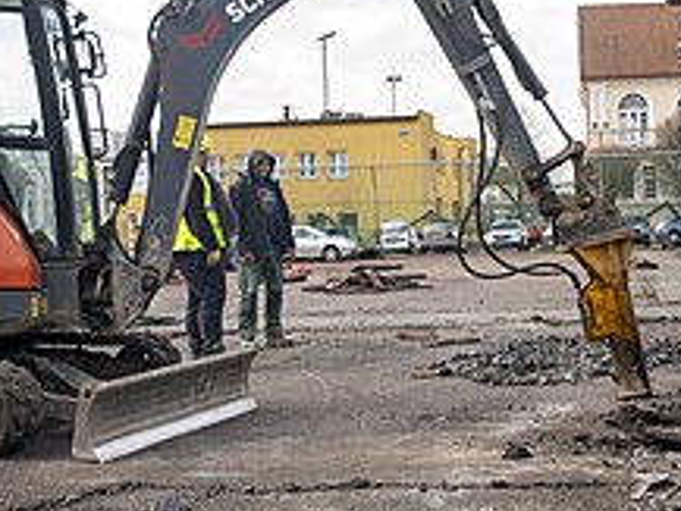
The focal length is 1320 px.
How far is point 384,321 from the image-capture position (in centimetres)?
1715

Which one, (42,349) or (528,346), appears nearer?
(42,349)

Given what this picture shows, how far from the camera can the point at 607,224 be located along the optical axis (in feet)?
26.7

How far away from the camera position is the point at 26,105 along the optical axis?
330 inches

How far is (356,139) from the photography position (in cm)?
5350

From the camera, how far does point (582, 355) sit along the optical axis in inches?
457

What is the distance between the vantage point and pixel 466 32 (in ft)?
29.0

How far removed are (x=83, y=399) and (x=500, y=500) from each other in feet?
8.84

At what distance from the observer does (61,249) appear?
27.6ft

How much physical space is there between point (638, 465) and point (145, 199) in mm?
3896

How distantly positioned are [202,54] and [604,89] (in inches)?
2338

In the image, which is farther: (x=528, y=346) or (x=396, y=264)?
(x=396, y=264)

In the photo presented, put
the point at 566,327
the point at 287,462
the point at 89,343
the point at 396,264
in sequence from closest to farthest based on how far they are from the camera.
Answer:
the point at 287,462 → the point at 89,343 → the point at 566,327 → the point at 396,264

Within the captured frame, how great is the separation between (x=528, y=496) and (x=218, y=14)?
423cm

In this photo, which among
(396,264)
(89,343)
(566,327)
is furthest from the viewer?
(396,264)

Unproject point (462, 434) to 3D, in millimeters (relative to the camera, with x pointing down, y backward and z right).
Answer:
(1101, -8174, 763)

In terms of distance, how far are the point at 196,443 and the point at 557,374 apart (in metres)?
3.51

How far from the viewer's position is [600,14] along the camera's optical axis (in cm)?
6876

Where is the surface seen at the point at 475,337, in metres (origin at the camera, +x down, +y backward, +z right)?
(0.89, -14.43, 1.49)

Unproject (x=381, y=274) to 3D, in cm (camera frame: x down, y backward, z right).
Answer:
(39, -2823, 89)

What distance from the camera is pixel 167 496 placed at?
6702mm

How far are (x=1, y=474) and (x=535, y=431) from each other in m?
3.12

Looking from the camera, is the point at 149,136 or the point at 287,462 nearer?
the point at 287,462
